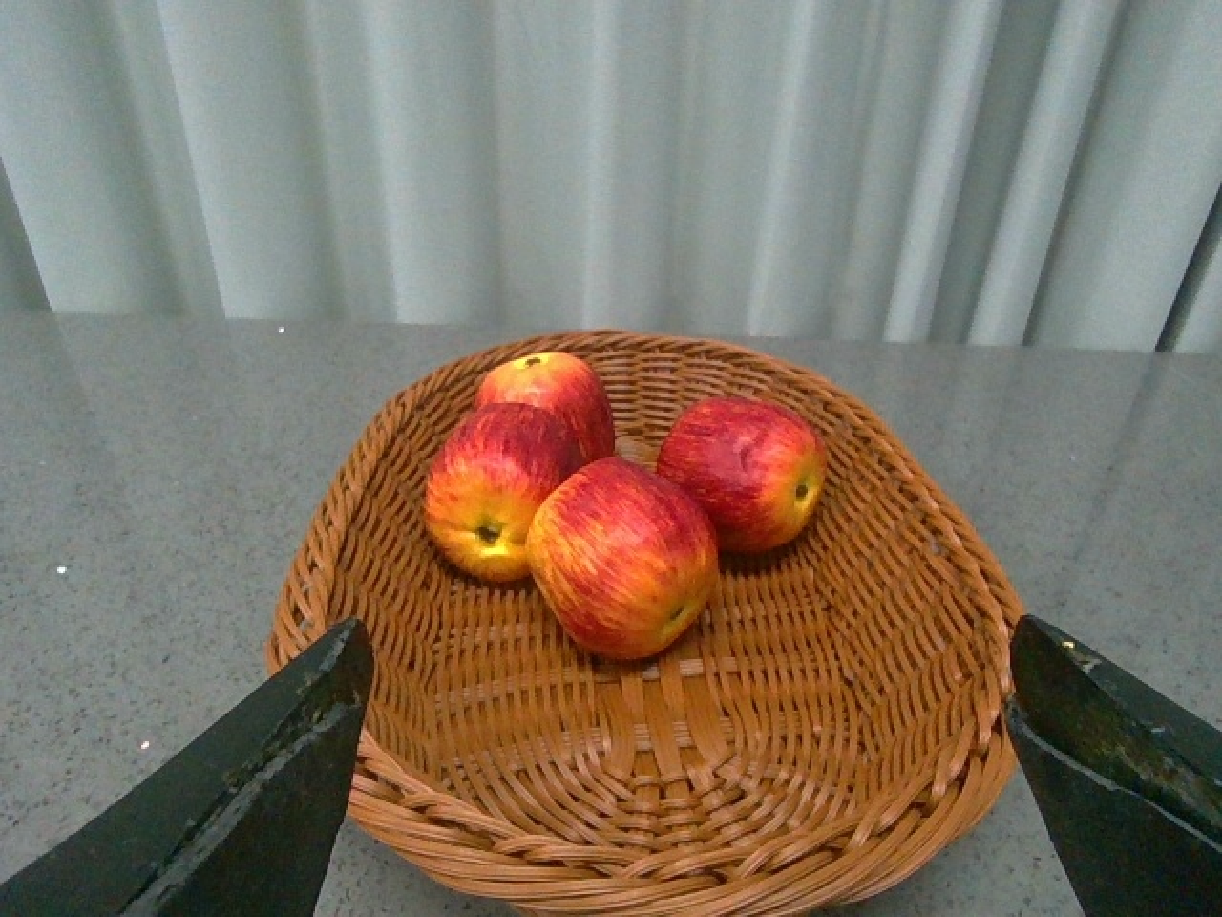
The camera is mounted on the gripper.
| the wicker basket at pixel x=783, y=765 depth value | 9.8 in |
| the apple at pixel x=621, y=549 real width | 2.7 in |
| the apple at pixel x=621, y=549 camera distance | 10.2 in |
